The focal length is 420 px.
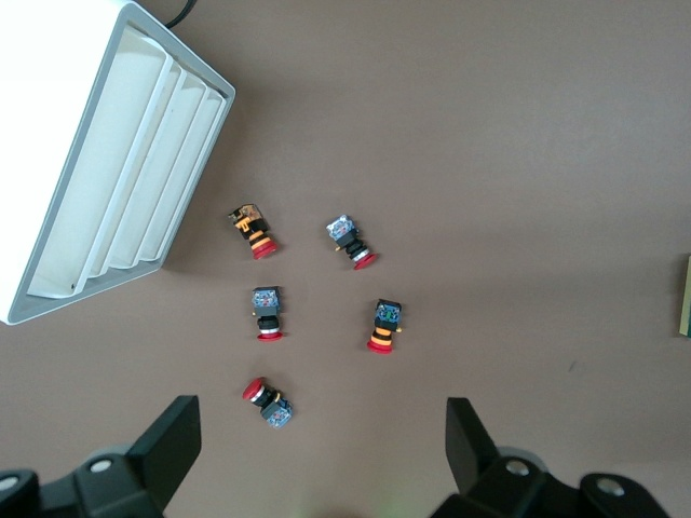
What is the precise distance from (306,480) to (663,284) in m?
0.637

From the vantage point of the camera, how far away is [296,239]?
621 millimetres

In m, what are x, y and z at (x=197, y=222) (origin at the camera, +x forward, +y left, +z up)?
(0.620, 0.225, 0.061)

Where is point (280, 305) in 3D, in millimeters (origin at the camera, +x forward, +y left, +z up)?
(638, 105, -64)

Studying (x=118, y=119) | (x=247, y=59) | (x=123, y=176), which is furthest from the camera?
(x=247, y=59)

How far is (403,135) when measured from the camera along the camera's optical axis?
0.595 meters

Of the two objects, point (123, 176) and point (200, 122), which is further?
point (200, 122)

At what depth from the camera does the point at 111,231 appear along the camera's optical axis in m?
0.452

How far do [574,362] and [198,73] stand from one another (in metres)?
0.661

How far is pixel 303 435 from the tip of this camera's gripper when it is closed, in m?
0.555

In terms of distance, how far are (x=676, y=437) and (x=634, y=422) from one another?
0.073 meters

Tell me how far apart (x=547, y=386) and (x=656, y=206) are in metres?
0.313

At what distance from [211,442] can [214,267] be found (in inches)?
11.47

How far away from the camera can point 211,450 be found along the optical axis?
0.679 meters

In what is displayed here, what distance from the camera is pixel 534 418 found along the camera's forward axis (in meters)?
0.662

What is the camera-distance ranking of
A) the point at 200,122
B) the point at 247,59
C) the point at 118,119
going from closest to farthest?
the point at 118,119
the point at 200,122
the point at 247,59

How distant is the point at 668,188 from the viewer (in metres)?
0.601

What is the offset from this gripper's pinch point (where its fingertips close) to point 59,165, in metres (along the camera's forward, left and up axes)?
(0.166, 0.220, 0.140)

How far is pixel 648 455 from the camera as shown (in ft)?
2.195

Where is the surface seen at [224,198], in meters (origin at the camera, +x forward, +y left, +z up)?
(0.613, 0.183, 0.096)

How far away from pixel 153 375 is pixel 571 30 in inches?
31.31

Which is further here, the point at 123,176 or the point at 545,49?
the point at 545,49

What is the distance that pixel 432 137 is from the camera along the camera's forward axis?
0.595m

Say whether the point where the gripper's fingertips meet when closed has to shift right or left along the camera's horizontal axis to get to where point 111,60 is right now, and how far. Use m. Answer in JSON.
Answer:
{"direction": "left", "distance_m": 0.174}

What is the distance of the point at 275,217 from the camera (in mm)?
617

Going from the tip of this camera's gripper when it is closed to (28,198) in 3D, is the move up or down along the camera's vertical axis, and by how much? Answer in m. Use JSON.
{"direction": "up", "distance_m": 0.115}

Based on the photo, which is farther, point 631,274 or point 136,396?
point 136,396
